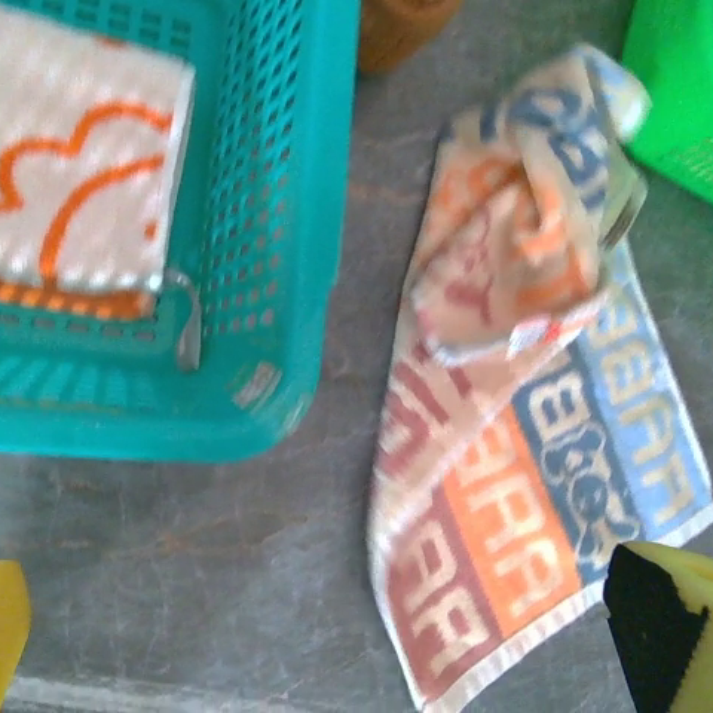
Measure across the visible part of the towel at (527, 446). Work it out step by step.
True size ≈ 31.7 cm
Endpoints: (470, 110), (558, 629)
Apparent size = √((558 − 470)² + (629 − 110)²) = 526 px
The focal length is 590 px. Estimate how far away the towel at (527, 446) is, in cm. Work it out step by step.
Depth = focal length × true size ÷ apparent size = 590 × 31.7 ÷ 526 = 35.6 cm
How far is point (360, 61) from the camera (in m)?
0.30
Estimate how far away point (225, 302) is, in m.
0.25
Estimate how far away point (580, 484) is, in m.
0.36
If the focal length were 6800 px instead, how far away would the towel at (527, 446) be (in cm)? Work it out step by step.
Depth = focal length × true size ÷ apparent size = 6800 × 31.7 ÷ 526 = 409.8 cm
